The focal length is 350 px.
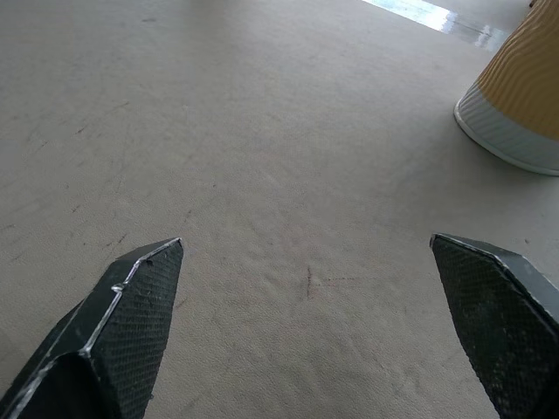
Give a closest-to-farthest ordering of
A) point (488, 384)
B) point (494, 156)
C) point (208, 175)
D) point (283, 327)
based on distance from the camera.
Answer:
point (488, 384)
point (283, 327)
point (208, 175)
point (494, 156)

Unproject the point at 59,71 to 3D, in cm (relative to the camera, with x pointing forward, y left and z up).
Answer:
(19.0, 12.1, 7.8)

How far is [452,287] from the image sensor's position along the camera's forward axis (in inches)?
3.55

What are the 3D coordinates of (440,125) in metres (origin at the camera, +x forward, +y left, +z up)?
(0.216, -0.104, 0.053)

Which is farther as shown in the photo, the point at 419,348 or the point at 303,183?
the point at 303,183

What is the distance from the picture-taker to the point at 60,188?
140 millimetres

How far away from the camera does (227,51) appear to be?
231mm

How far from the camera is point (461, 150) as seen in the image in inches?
8.00

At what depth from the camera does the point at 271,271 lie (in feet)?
0.431

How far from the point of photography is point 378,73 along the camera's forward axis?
246 millimetres

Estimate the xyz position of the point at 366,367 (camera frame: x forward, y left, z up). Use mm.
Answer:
(113, -30, -52)

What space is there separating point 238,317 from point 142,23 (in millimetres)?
223

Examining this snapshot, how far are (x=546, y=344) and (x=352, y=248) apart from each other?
0.086 m

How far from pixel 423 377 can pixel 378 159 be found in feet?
0.359

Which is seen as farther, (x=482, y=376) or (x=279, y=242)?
(x=279, y=242)

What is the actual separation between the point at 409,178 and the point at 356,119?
0.168 feet

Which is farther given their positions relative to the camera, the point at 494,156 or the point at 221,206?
the point at 494,156

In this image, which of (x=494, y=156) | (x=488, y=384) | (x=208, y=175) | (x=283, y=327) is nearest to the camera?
(x=488, y=384)

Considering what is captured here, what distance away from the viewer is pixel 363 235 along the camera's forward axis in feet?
0.487

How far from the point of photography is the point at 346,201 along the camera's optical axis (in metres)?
0.160

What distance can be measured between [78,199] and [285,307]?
0.305 feet

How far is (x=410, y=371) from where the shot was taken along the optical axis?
11.4 cm
